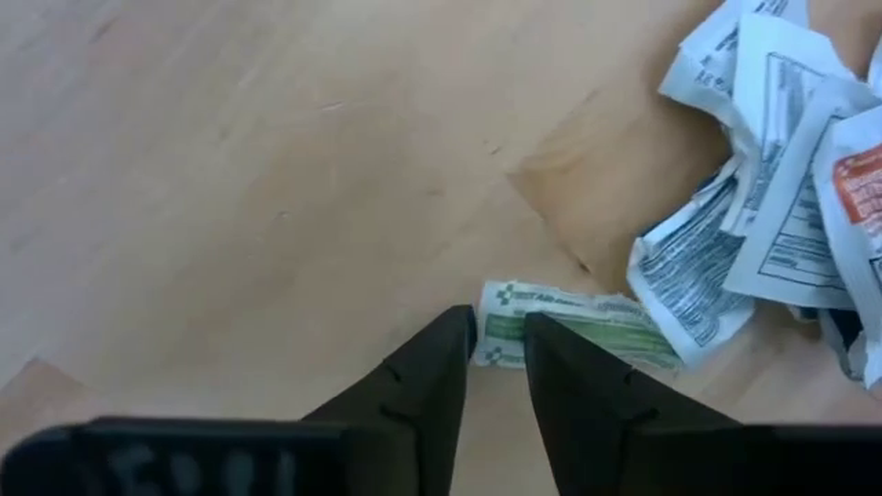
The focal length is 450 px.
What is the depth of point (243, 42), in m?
0.07
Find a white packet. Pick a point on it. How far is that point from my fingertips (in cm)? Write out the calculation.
Where the fingertips would meet: at (486, 330), depth ≈ 11.0 cm
White packet: at (786, 270), depth ≈ 8.9 cm
Ahead = object depth − fingertip depth = 8.9 − 11.0 = -2.1 cm
Right of the fingertips ≈ 5.9 cm
Down from the fingertips ≈ -1.5 cm
Distance = √(ahead² + right² + down²) = √((-2.1)² + 5.9² + (-1.5)²) = 6.4 cm
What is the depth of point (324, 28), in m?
0.07
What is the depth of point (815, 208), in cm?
8.6
